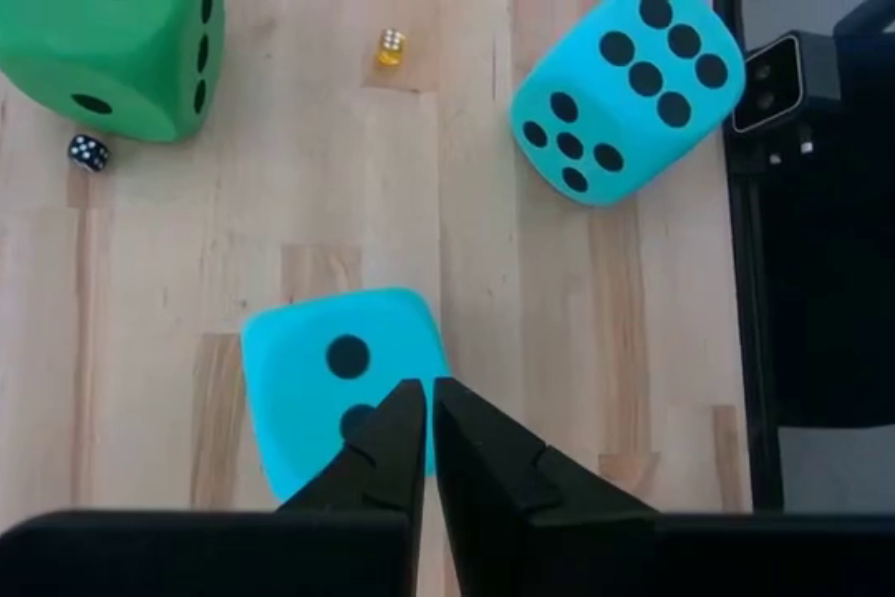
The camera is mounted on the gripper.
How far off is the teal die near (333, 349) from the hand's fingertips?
Approximately 10.1 cm.
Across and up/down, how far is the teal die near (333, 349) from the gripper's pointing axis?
2.9 cm to the left, 3.2 cm down.
